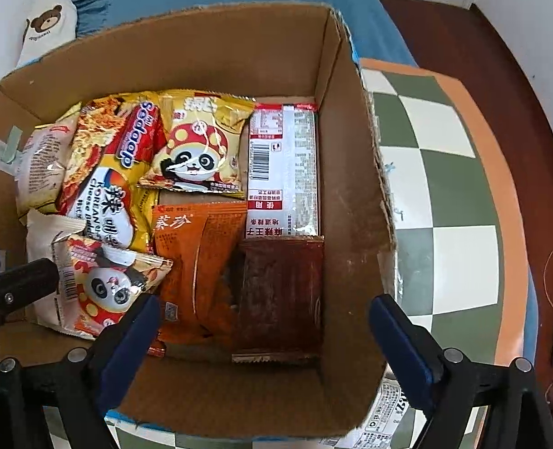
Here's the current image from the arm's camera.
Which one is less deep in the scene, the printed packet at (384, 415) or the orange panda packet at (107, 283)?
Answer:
orange panda packet
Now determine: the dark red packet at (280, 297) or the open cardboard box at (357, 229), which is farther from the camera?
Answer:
dark red packet
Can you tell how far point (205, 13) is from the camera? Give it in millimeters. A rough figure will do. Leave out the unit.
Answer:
141
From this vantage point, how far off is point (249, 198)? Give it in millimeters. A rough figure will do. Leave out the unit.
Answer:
208
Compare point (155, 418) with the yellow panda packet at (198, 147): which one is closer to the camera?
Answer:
point (155, 418)
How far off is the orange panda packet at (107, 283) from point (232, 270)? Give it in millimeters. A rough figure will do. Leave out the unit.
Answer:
87
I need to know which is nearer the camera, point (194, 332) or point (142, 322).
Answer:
point (142, 322)
